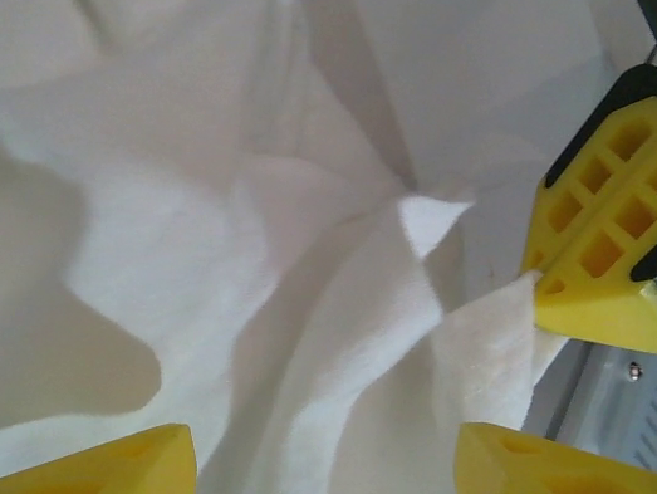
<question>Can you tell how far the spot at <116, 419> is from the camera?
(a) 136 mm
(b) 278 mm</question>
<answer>a</answer>
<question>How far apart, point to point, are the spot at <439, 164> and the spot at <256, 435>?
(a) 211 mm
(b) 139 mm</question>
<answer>b</answer>
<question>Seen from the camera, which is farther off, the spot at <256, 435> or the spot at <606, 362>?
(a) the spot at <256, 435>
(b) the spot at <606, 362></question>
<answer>b</answer>
